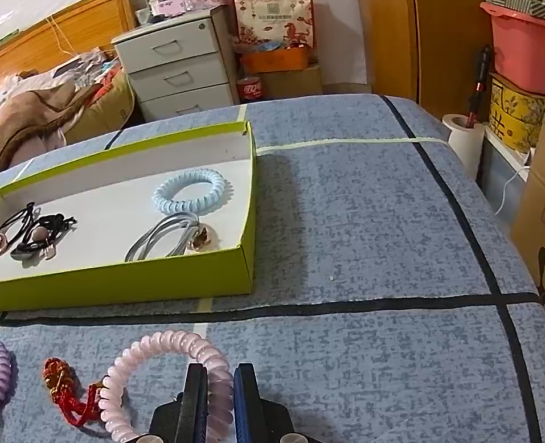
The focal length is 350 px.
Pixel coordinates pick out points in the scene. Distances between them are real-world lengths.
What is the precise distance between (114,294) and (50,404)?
70 millimetres

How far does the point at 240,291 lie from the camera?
0.173 metres

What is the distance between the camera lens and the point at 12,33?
140.5 centimetres

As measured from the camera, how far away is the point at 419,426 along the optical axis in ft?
0.364

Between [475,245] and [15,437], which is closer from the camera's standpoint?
[15,437]

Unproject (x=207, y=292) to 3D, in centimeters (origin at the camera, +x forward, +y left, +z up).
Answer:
(17.3, 3.3, -3.6)

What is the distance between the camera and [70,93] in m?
1.144

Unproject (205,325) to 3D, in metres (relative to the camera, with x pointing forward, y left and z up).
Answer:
(0.162, 0.032, -0.050)

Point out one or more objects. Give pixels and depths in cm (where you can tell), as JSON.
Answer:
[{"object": "purple coil tie", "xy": [0, 378]}, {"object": "red cord bracelet", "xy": [66, 388]}, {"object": "pink coil tie", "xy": [162, 354]}, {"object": "lime-green tray", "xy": [104, 289], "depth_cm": 17.0}]

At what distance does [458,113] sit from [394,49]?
0.945ft

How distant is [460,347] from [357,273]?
6.5 cm

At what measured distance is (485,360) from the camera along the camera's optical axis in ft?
0.417

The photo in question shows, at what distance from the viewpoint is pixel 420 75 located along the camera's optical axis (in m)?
0.877

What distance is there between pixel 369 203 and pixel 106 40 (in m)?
1.724

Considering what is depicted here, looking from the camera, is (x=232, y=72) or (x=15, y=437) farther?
(x=232, y=72)

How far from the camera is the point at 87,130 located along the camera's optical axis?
3.330ft

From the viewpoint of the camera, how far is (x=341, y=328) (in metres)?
0.152

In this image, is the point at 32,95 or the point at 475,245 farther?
the point at 32,95
